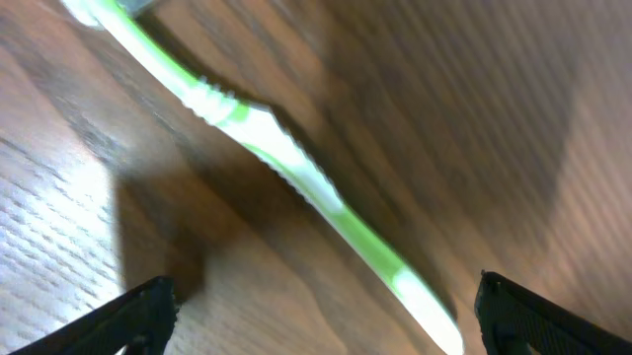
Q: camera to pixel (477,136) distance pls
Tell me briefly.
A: About 11.5 cm from the camera.
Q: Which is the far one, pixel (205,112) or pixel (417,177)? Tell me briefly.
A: Pixel (417,177) is further.
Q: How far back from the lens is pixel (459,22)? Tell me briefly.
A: 10.4 cm or so.
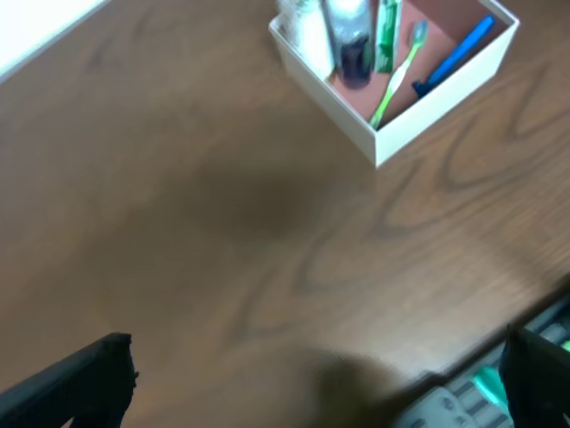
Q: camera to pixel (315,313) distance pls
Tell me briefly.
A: About 43.8 cm from the camera.
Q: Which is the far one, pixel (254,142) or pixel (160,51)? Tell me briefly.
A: Pixel (160,51) is further.
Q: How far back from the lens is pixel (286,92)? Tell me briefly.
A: 52.2 cm or so.
